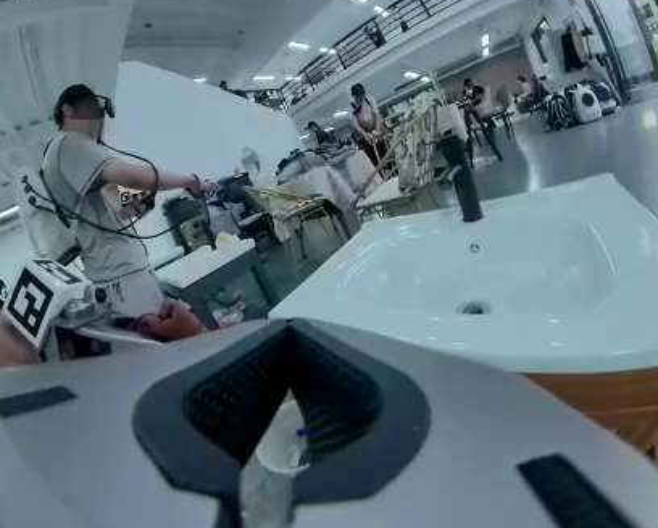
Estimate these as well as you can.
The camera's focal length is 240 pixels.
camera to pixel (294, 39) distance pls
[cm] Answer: About 451.2 cm
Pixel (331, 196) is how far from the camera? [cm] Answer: About 160.2 cm
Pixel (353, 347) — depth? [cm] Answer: About 8.9 cm
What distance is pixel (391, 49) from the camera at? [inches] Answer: About 166.1 in
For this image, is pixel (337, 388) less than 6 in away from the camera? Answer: Yes
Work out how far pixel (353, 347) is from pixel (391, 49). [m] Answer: About 6.565 m
